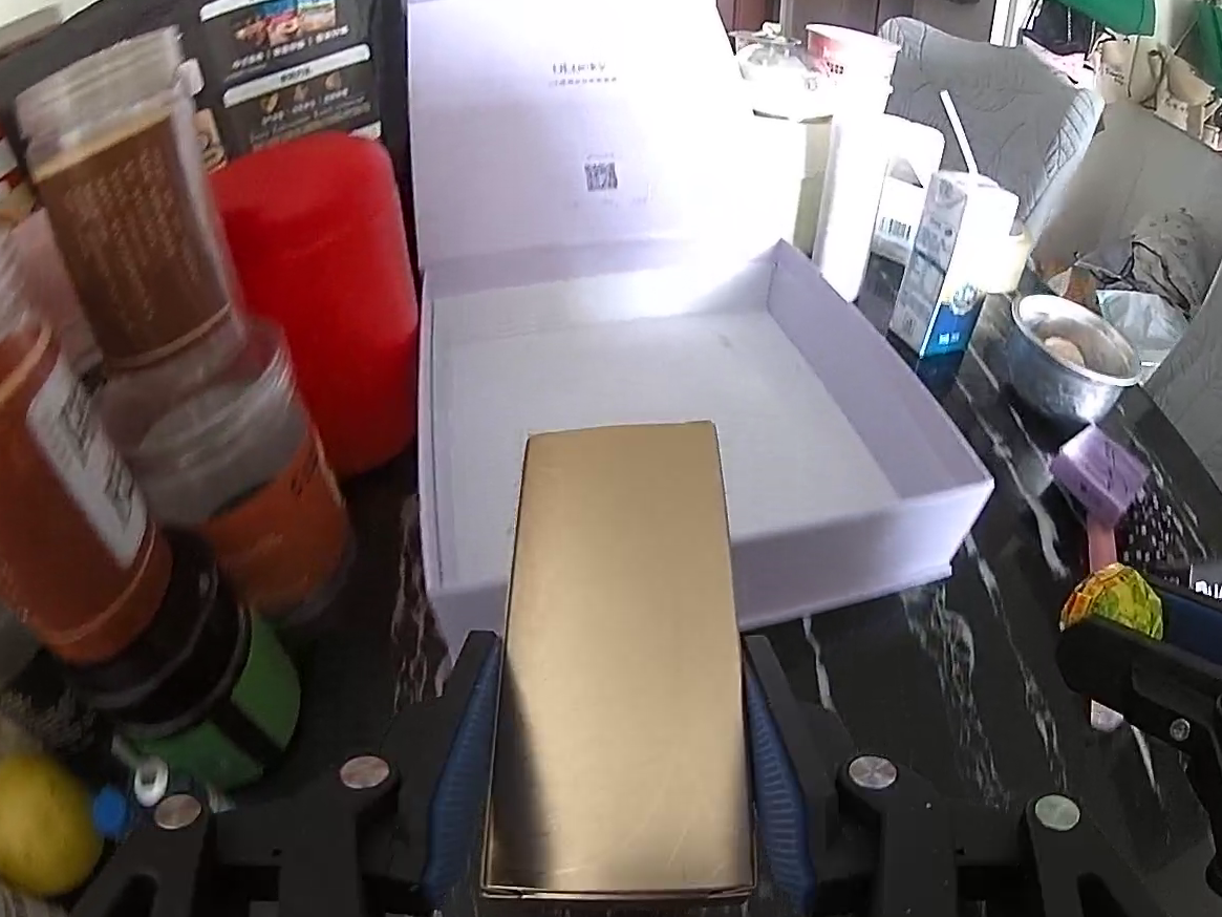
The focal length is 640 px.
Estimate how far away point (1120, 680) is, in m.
0.10
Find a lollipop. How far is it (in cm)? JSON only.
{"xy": [1113, 602], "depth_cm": 11.4}
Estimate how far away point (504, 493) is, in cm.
29.8
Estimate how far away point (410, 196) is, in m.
0.35
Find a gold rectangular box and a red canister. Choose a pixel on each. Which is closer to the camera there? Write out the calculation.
Gold rectangular box: at (620, 644), depth ≈ 11.4 cm
Red canister: at (321, 298), depth ≈ 23.6 cm
Comparison: 11.4 < 23.6
Answer: gold rectangular box
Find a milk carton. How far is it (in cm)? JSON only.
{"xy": [956, 267], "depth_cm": 34.1}
